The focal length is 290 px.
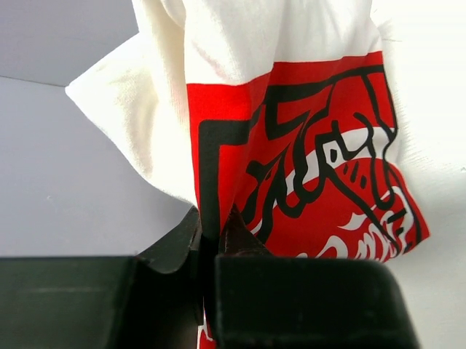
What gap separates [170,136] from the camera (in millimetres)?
131

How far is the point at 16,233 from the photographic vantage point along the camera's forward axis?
1.058ft

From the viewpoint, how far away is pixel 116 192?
431 mm

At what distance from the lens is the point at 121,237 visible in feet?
1.344

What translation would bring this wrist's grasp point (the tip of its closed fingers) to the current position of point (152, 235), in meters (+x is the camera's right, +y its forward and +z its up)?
(-0.112, 0.297, -0.074)

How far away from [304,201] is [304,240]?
0.026 meters

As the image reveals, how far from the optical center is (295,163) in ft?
0.616

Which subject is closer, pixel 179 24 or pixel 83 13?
pixel 179 24

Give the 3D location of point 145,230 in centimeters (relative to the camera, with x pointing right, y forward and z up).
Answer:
(-12.6, 44.2, -8.3)

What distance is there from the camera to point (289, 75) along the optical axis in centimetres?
15.7

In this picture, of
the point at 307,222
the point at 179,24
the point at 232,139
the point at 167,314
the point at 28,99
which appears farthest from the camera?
the point at 28,99

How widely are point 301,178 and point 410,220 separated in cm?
13.5

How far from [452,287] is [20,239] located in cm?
46.5

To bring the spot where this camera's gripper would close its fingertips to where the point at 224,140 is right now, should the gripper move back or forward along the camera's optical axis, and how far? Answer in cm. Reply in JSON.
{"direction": "back", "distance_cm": 5.6}

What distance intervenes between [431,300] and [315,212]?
211 millimetres

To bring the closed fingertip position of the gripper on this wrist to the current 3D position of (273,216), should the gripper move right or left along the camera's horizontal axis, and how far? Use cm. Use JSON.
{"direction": "right", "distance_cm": 3.4}

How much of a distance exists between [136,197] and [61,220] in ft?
0.381

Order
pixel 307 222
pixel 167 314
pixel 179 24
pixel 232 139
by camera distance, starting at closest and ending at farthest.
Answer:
pixel 167 314, pixel 232 139, pixel 179 24, pixel 307 222

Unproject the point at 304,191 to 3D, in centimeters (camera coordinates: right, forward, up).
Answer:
(5.1, 19.1, -1.0)

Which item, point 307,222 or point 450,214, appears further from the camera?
point 450,214

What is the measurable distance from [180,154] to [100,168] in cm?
33.9

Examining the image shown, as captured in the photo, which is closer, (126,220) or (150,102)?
(150,102)

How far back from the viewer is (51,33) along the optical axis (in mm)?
334

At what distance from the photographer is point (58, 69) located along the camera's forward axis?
0.394 metres

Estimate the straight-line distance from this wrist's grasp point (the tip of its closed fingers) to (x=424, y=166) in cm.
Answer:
23.6

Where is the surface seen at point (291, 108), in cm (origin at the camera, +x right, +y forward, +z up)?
(3.7, 16.3, 4.0)

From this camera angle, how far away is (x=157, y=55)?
119 millimetres
